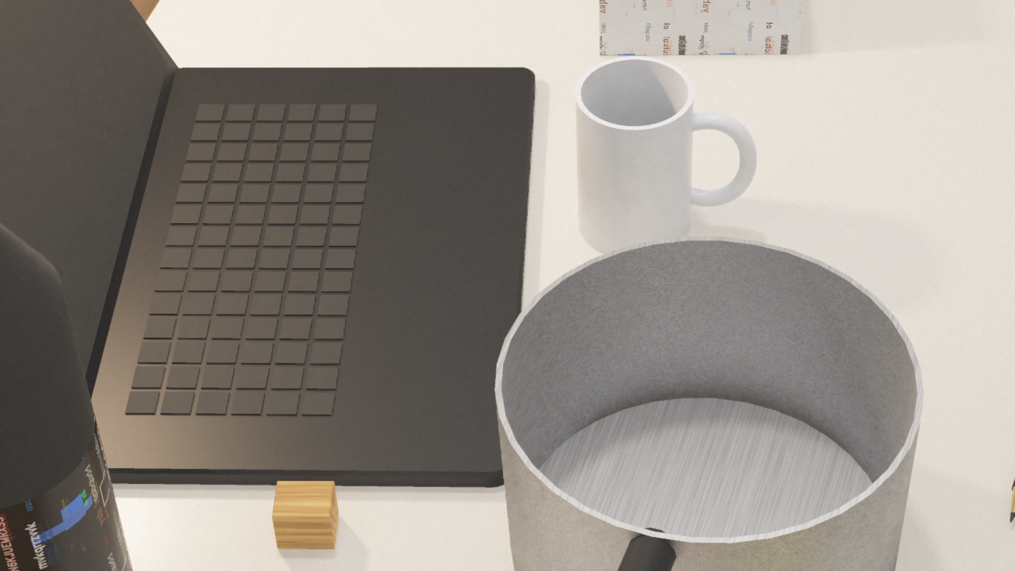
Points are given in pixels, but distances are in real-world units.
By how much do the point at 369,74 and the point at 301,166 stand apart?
96 millimetres

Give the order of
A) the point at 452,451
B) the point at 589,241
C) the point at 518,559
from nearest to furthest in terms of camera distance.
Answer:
the point at 518,559 → the point at 452,451 → the point at 589,241

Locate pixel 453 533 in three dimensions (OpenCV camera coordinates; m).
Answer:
(-0.027, 0.126, 1.111)

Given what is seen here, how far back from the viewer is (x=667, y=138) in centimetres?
119.9

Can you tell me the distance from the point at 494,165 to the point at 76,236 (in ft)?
0.830

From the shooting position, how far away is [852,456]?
3.716 feet

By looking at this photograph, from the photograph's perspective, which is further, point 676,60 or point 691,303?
point 676,60

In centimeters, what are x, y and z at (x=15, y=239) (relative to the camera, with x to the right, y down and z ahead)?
(-20.2, -1.9, 89.8)

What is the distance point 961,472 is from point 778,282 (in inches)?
5.56

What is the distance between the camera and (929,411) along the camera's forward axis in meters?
1.160

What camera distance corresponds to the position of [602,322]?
1.115 metres

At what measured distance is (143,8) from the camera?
9.336ft

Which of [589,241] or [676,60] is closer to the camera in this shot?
[589,241]

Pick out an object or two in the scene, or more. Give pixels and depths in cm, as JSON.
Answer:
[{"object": "laptop", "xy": [270, 251], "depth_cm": 125.4}, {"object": "block", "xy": [305, 514], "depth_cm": 109.0}]

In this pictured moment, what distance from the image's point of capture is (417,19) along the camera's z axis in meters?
1.432

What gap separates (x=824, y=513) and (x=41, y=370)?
417mm

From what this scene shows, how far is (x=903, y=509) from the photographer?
1034mm

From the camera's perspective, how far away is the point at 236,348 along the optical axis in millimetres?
1197
